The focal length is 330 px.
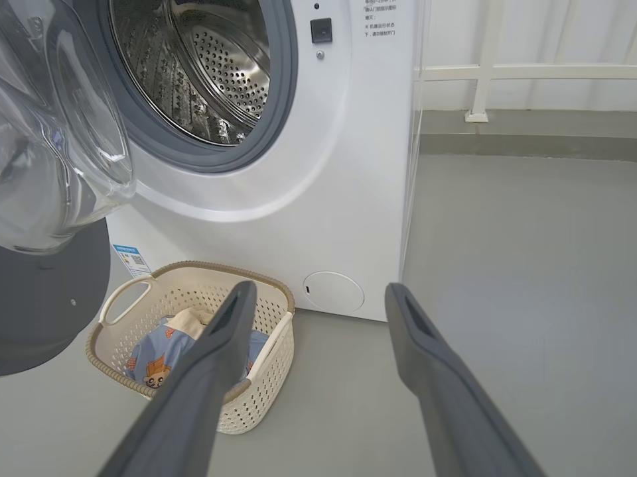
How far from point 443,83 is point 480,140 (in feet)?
0.72

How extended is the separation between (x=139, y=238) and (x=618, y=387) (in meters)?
0.81

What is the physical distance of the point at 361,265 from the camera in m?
0.49

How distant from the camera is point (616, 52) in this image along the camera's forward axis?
0.89 m

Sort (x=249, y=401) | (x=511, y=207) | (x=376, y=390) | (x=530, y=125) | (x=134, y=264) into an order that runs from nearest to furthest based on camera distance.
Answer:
(x=249, y=401)
(x=376, y=390)
(x=134, y=264)
(x=511, y=207)
(x=530, y=125)

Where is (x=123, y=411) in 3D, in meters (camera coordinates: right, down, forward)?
(-0.306, 0.271, 0.500)

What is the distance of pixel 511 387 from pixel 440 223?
1.354 ft

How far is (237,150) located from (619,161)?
3.643 feet

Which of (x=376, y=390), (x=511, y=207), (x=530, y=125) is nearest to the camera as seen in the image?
(x=376, y=390)

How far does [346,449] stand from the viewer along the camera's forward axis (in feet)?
1.41

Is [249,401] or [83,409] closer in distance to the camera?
[249,401]

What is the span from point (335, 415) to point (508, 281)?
16.18 inches

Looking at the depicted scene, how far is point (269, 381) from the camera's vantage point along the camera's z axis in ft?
1.47

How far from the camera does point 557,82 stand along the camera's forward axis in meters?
1.02

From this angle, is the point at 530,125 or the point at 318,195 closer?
the point at 318,195

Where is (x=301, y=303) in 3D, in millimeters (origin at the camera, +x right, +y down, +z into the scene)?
(-30, 117, 594)

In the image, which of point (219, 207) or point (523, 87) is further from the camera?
point (523, 87)

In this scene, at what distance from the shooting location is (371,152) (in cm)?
37.8

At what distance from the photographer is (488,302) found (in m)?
0.60

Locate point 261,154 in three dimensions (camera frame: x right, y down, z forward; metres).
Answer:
(-0.077, -0.115, 0.447)

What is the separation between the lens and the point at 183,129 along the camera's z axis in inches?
20.86

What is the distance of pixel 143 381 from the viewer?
486mm

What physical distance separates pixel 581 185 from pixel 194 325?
3.273 ft
